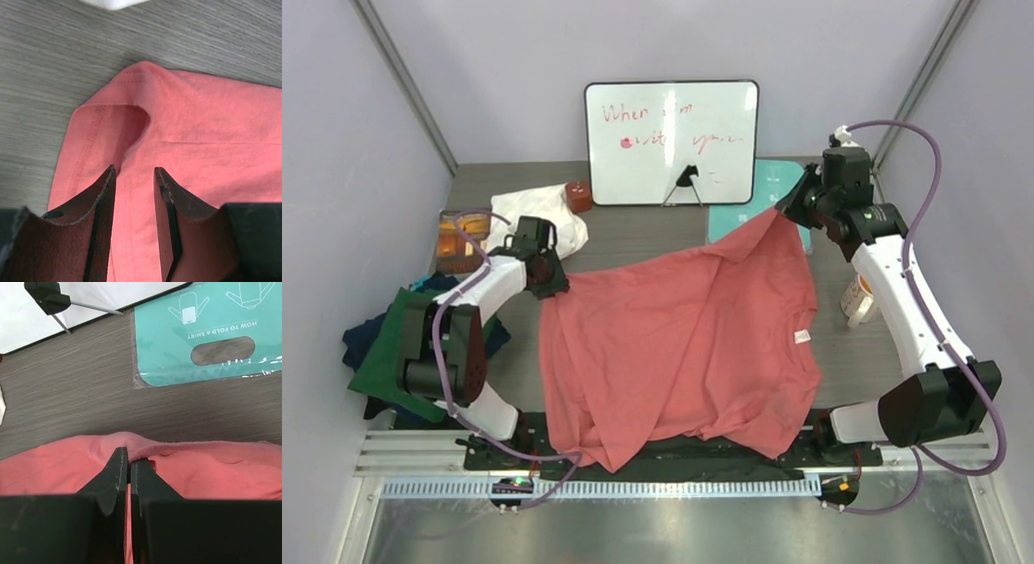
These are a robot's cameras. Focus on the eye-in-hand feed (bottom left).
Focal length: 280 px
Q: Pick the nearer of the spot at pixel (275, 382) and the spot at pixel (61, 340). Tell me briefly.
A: Should be the spot at pixel (275, 382).
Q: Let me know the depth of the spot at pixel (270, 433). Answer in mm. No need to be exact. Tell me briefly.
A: Depth: 354 mm.
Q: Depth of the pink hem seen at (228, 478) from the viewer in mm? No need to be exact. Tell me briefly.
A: Somewhere near 342 mm.
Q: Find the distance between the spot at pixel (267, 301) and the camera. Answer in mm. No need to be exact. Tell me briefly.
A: About 356 mm.
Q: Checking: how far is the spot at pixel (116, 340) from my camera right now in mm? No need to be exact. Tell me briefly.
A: Its depth is about 452 mm.
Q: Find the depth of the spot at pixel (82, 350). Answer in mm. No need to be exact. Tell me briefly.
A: It's 480 mm away.
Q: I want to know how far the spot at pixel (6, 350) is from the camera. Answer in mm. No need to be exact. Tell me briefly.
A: Somewhere near 538 mm.
